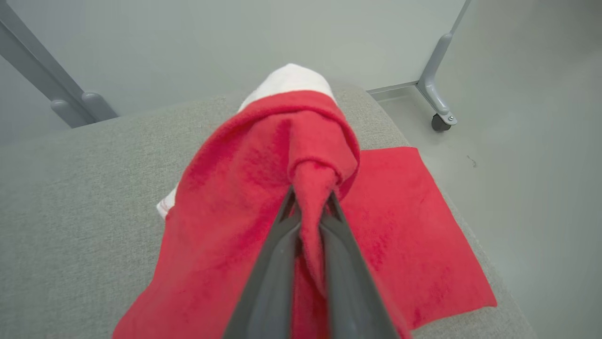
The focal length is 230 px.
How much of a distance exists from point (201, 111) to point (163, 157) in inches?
3.18

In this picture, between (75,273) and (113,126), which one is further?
(113,126)

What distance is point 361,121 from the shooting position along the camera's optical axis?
0.287 meters

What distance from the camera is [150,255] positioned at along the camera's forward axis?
0.197 meters

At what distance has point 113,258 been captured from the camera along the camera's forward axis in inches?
7.62

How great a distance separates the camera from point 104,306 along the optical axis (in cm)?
17.5

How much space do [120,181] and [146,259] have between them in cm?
9.0

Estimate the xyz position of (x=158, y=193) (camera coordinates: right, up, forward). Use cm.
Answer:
(-14.1, -2.4, 22.8)

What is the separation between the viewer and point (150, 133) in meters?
0.272

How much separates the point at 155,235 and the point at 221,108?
17.3 centimetres

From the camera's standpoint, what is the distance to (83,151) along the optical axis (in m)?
0.254

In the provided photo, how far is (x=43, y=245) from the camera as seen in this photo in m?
0.194

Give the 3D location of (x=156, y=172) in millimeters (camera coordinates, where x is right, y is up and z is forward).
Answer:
(-151, -4, 241)

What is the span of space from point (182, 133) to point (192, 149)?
0.103 feet

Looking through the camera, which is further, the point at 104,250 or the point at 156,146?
the point at 156,146

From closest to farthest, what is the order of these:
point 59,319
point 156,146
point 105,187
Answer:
1. point 59,319
2. point 105,187
3. point 156,146

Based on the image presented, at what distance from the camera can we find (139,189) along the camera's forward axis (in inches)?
9.03

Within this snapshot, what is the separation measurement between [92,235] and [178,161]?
99mm

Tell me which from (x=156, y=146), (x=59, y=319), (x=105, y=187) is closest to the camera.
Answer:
(x=59, y=319)

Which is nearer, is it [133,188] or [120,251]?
[120,251]

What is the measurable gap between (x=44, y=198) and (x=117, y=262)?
0.113 metres

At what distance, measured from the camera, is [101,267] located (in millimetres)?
189

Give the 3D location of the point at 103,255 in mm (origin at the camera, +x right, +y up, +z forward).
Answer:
(-169, -74, 194)
